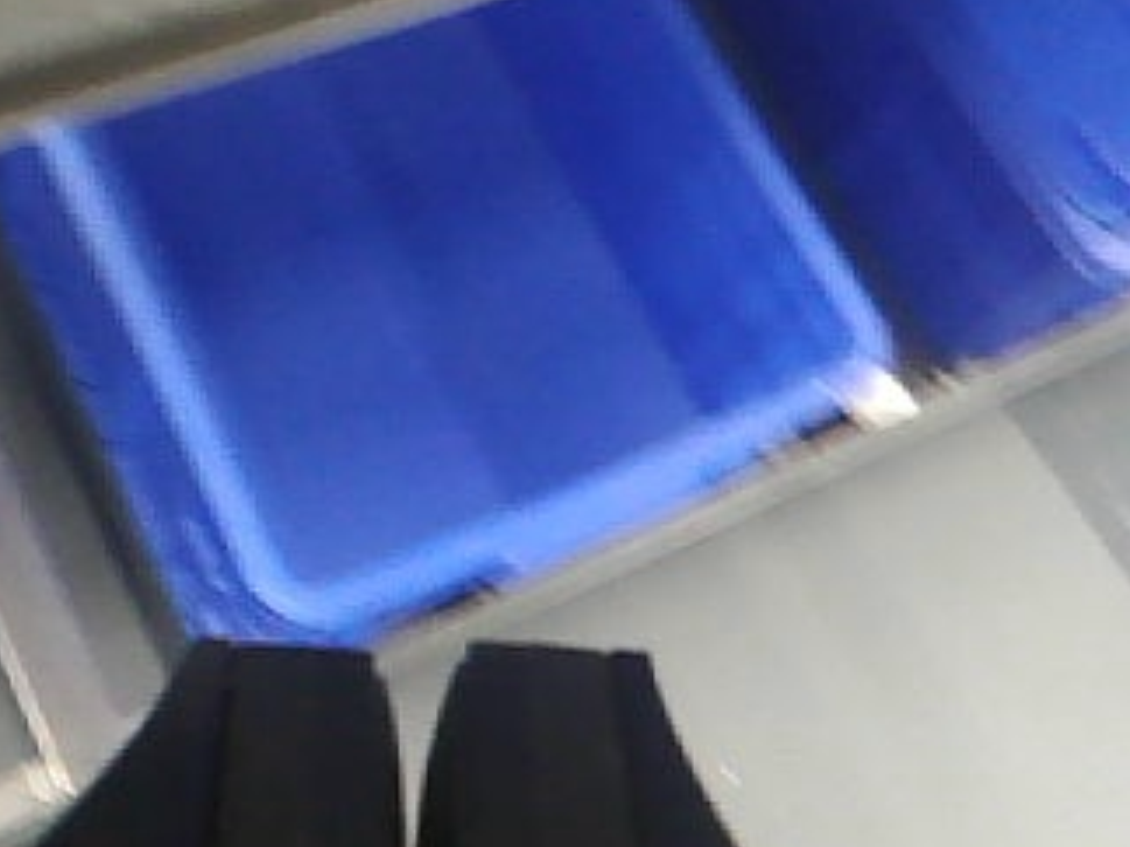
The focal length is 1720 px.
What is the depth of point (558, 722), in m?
0.109
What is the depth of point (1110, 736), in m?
1.130
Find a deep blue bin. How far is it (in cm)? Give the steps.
Position in the image: (428, 306)
Edge pixels: (107, 439), (761, 137)
Apparent size = √((761 - 107)² + (439 - 137)²) = 720 px
Physical size ≈ 35.7 cm
Distance from the camera = focal length × physical size / apparent size = 1720 × 35.7 / 720 = 85.3 cm
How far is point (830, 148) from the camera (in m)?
1.047
